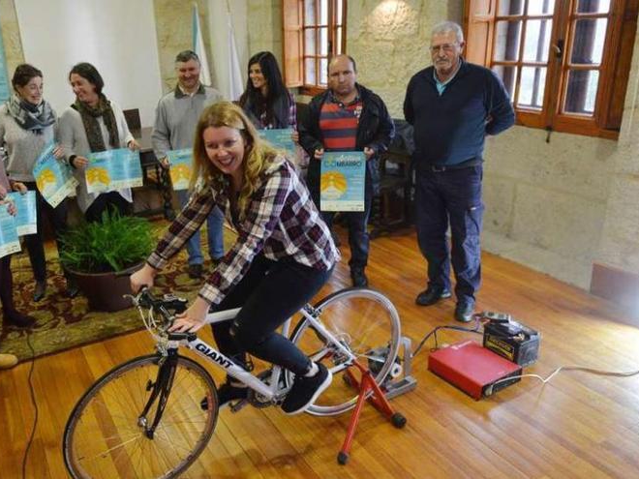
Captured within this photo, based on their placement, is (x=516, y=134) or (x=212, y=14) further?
(x=212, y=14)

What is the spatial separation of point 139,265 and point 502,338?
6.59 ft

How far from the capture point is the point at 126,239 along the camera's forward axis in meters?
3.32

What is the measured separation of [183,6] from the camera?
6.12 metres

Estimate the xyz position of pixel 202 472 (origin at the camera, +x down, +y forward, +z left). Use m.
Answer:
(0.89, 2.18, 0.44)

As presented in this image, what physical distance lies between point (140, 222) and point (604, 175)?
282cm

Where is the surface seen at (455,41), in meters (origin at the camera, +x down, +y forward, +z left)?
(-0.98, 2.90, -0.67)

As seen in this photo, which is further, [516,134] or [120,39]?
[120,39]

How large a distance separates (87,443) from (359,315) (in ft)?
4.17

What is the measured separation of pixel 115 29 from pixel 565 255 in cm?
475

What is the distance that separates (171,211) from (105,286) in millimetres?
1934

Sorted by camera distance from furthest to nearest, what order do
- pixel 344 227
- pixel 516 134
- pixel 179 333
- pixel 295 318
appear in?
pixel 344 227
pixel 516 134
pixel 295 318
pixel 179 333

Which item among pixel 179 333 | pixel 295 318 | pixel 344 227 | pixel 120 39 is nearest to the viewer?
pixel 179 333

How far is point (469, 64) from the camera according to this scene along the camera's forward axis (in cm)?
303

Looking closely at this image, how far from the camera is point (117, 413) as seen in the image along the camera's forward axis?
2463 mm

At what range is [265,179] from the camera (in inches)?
71.4

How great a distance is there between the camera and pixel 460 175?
3122 millimetres

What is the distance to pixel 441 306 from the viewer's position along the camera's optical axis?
11.4ft

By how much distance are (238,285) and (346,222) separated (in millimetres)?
2964

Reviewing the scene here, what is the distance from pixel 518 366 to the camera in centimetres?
270

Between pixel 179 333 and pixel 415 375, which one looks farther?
pixel 415 375

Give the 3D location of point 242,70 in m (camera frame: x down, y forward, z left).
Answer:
(-1.91, 6.49, 0.87)

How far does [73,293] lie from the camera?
3629 mm
